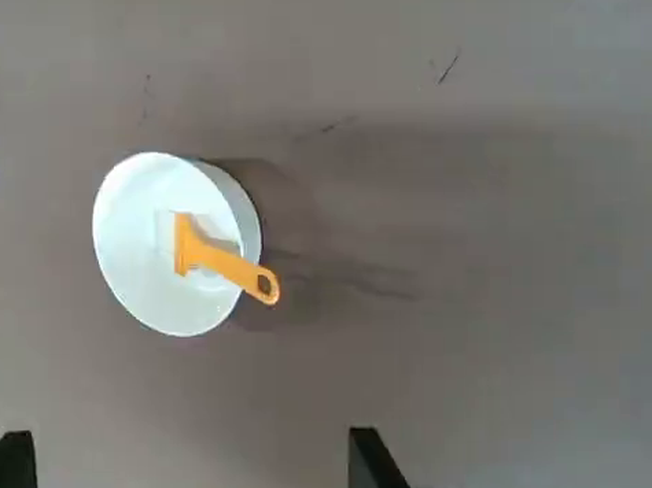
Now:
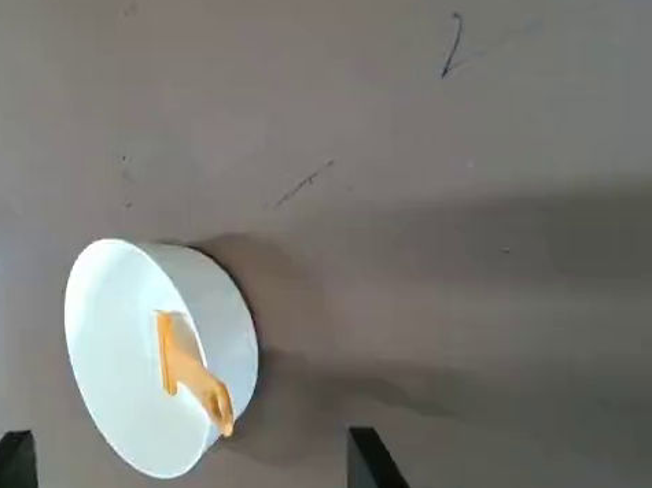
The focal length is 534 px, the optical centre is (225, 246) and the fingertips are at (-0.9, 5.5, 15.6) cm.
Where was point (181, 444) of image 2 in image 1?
[194, 313]
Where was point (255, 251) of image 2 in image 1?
[271, 175]
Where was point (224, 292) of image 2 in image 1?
[245, 203]
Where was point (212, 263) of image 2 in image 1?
[233, 180]
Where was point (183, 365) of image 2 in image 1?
[208, 254]
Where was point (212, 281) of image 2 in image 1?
[240, 195]
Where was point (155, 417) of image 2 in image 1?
[168, 291]
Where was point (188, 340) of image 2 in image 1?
[205, 236]
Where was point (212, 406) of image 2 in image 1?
[258, 286]
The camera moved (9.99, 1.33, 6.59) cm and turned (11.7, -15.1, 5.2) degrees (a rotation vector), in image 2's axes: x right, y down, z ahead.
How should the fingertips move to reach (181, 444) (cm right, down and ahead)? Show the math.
In image 1: (194, 313)
Lens distortion: small
With the camera's turn undone = (194, 313) rotated by (-11.7, 15.1, -5.2) degrees = (351, 428)
Disparity in x = 351 - 181 = 170 px
Pixels from centre = 351 - 225 = 126 px
Depth = (focal length · move right - pixels from centre · move ahead) / disparity = (534 · 9.99 - 126 · 6.59) / 170 = (5334.66 - 830.34) / 170 = 4504.32 / 170 = 26.5 cm
Right of the camera = (x - centre x) · depth / focal length = (181 - 225) · 26.5 / 534 = -2.2 cm
Down from the camera = (y - centre y) · depth / focal length = (444 - 246) · 26.5 / 534 = 9.8 cm
Offset = (right, down, depth) - fingertips = (-2.2, 9.8, 26.5) - (-0.9, 5.5, 15.6) = (-1.3, 4.3, 10.9) cm
Between the fingers? no
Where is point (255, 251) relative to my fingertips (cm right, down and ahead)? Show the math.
In image 1: (271, 175)
Lens distortion: small
With the camera's turn undone = (271, 175) rotated by (-11.7, 15.1, -5.2) degrees = (417, 273)
Disparity in x = 417 - 255 = 162 px
Pixels from centre = 417 - 225 = 192 px
Depth = (focal length · move right - pixels from centre · move ahead) / disparity = (534 · 9.99 - 192 · 6.59) / 162 = (5334.66 - 1265.28) / 162 = 4069.38 / 162 = 25.1 cm
Right of the camera = (x - centre x) · depth / focal length = (255 - 225) · 25.1 / 534 = 1.4 cm
Down from the camera = (y - centre y) · depth / focal length = (251 - 246) · 25.1 / 534 = 0.2 cm
Offset = (right, down, depth) - fingertips = (1.4, 0.2, 25.1) - (-0.9, 5.5, 15.6) = (2.3, -5.3, 9.5) cm
Between the fingers? no
